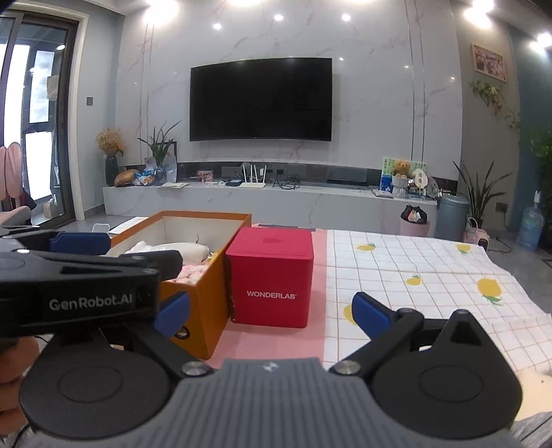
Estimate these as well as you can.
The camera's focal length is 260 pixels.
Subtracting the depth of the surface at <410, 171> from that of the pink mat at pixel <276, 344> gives -154 centimeters.
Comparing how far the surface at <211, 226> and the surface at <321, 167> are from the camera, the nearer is the surface at <211, 226>.
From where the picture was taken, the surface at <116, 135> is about 221 centimeters away.
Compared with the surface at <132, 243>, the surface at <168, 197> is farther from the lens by 171 centimeters.
